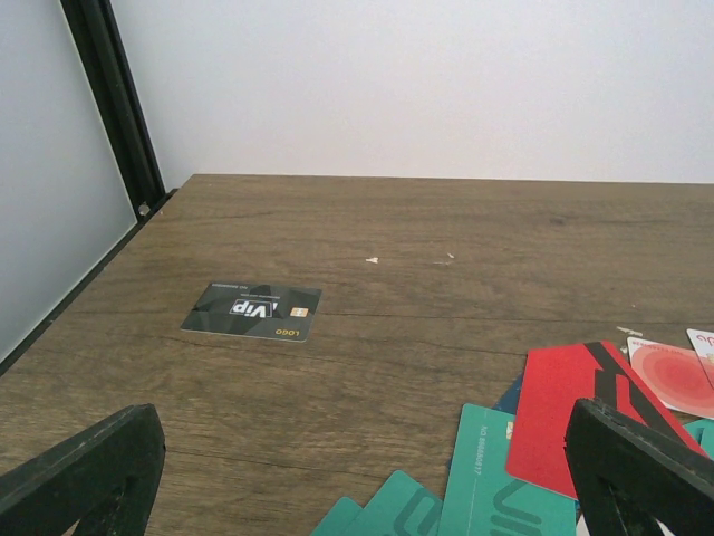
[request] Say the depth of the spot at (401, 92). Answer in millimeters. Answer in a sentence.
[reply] The z-distance from the camera to the spot at (401, 92) is 437 millimeters.
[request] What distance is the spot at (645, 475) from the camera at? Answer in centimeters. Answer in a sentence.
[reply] The camera sees the spot at (645, 475) at a depth of 7 centimeters.
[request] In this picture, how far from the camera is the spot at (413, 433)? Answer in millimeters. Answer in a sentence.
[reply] The distance between the lens and the spot at (413, 433) is 222 millimeters.
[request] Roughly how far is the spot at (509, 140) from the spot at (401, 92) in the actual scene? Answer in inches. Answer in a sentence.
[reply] A straight line from the spot at (509, 140) to the spot at (401, 92) would be 5 inches long.
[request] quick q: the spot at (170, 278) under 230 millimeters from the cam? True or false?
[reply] False.
